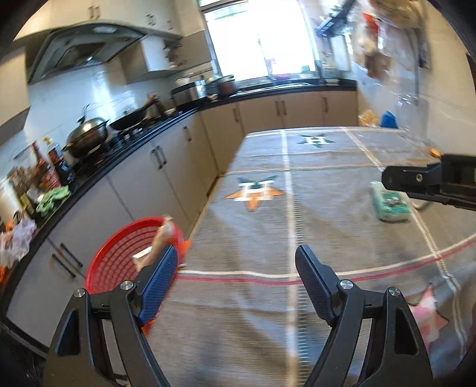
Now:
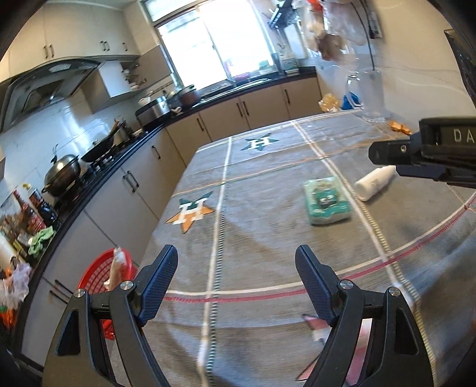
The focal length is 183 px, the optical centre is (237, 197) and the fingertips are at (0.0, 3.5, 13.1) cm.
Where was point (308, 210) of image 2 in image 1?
[377, 206]
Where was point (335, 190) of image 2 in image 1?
[397, 194]
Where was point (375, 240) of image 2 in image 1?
[427, 241]
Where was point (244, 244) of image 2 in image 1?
[324, 229]
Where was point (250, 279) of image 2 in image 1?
[336, 263]
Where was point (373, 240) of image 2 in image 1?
[426, 240]
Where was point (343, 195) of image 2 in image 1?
[404, 199]
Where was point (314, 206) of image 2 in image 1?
[384, 203]
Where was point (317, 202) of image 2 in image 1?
[385, 201]
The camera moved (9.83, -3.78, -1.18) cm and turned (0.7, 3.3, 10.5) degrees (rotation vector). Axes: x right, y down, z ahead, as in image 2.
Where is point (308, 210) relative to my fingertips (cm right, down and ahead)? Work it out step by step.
Same point in image 1: (377, 206)
Lens distortion: too large to triangulate
Depth ≈ 22.7 cm
Right of the camera ≈ 9.3 cm
Down from the camera ≈ 1.6 cm
Offset = (right, down, depth) - fingertips = (9.3, 1.6, 22.7) - (0.0, 3.5, 13.1) = (9.3, -1.9, 9.6) cm
If I closed now, would that point be between the fingertips? no
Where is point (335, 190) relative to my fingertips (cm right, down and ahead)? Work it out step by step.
Same point in image 1: (397, 194)
Lens distortion: too large to triangulate
Depth ≈ 23.0 cm
Right of the camera ≈ 13.7 cm
Down from the camera ≈ -1.1 cm
Offset = (right, down, depth) - fingertips = (13.7, -1.1, 23.0) - (0.0, 3.5, 13.1) = (13.7, -4.6, 9.9) cm
If I closed now, would that point be between the fingertips? no
